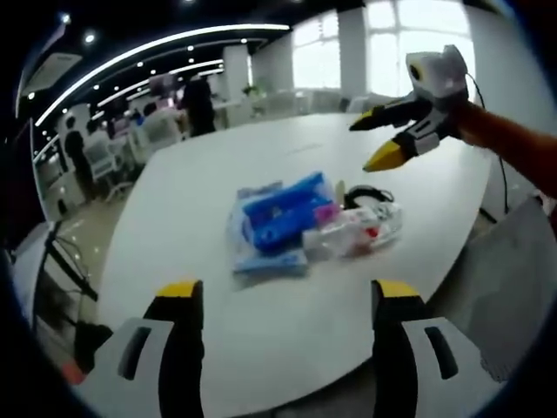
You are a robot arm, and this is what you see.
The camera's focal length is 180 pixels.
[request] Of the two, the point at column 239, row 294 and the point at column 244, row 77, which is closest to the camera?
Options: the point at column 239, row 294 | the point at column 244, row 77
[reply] the point at column 239, row 294
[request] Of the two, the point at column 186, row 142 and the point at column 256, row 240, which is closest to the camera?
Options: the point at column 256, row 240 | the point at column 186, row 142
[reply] the point at column 256, row 240
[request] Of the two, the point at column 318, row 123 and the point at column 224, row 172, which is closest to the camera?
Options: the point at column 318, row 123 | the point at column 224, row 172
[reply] the point at column 224, row 172
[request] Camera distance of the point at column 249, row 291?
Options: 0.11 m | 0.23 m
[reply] 0.23 m
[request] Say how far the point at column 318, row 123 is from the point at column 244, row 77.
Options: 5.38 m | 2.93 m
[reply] 5.38 m
